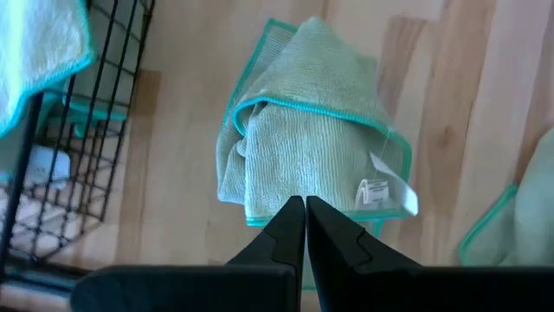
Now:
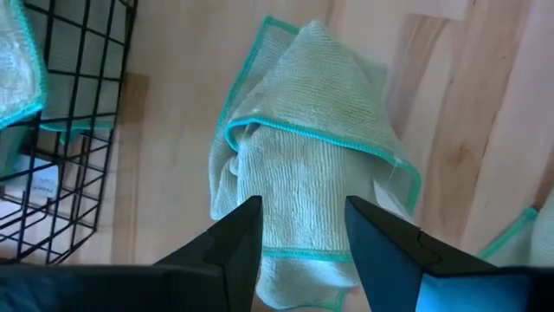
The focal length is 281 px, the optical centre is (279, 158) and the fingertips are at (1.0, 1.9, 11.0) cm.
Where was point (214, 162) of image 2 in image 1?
[221, 147]
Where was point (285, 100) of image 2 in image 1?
[289, 81]
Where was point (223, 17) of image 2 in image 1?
[230, 20]
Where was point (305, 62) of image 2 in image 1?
[306, 50]
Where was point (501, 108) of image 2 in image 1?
[477, 96]
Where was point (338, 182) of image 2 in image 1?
[338, 150]
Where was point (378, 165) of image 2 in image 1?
[373, 136]
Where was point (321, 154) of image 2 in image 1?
[322, 126]
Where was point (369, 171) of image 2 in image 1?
[364, 141]
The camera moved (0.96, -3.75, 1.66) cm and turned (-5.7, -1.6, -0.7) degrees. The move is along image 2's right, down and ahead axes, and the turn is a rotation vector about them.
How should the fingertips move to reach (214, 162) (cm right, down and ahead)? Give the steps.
Match in image 1: (221, 147)
Lens distortion: small
Corrected for the turn = (221, 147) rotated by (5.7, 1.6, 0.7) degrees = (229, 118)
Parallax in y = 118 - 162 = -44 px
Pixels from centre = 118 - 158 = -40 px
Depth = (focal length * move down - pixels from centre * move ahead) / parallax = (281 * (-3.75) - (-40) * 1.66) / (-44) = (-1053.75 - (-66.4)) / (-44) = -987.35 / (-44) = 22.4 cm
Right of the camera = (x - centre x) * depth / focal length = (214 - 279) * 22.4 / 281 = -5.2 cm
Down from the camera = (y - centre y) * depth / focal length = (162 - 158) * 22.4 / 281 = 0.3 cm
From the fingertips = (right, down, depth) - fingertips = (-5.2, 0.3, 22.4) - (1.0, 1.9, 11.0) = (-6.2, -1.6, 11.4) cm
Would closing now pinch that exact spot? no
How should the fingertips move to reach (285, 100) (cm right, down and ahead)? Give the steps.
Match in image 1: (289, 81)
Lens distortion: small
Corrected for the turn = (289, 81) rotated by (5.7, 1.6, 0.7) degrees = (298, 50)
Parallax in y = 50 - 100 = -50 px
Pixels from centre = 50 - 158 = -108 px
Depth = (focal length * move down - pixels from centre * move ahead) / parallax = (281 * (-3.75) - (-108) * 1.66) / (-50) = (-1053.75 - (-179.28)) / (-50) = -874.47 / (-50) = 17.5 cm
Right of the camera = (x - centre x) * depth / focal length = (285 - 279) * 17.5 / 281 = 0.4 cm
Down from the camera = (y - centre y) * depth / focal length = (100 - 158) * 17.5 / 281 = -3.6 cm
From the fingertips = (right, down, depth) - fingertips = (0.4, -3.6, 17.5) - (1.0, 1.9, 11.0) = (-0.6, -5.5, 6.5) cm
Would closing now pinch that exact spot? no
